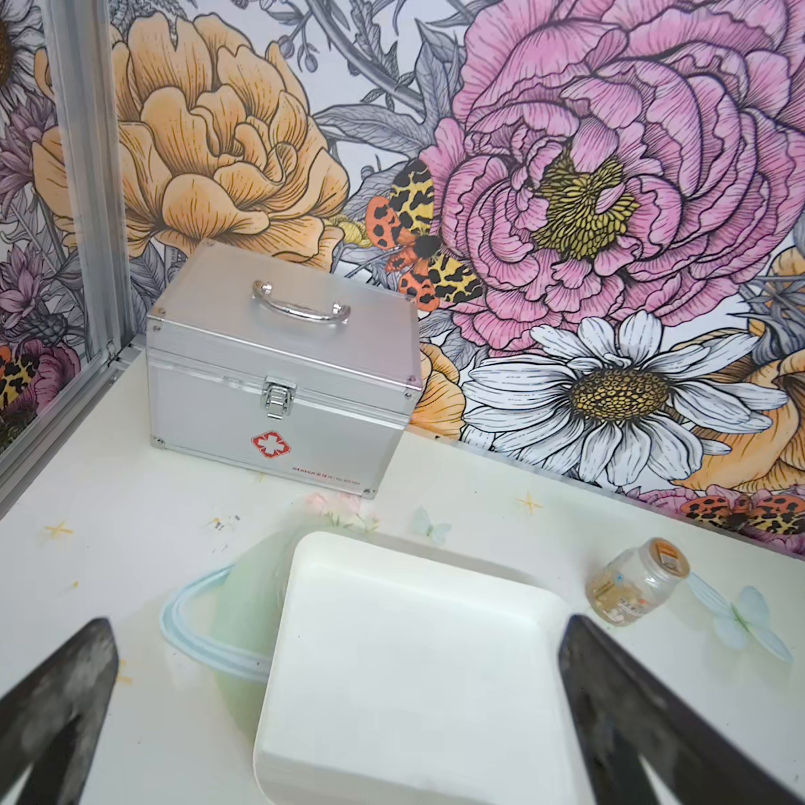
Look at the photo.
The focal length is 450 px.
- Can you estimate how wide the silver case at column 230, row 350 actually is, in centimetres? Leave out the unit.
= 24.7
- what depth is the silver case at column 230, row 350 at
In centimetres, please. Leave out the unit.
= 40.2
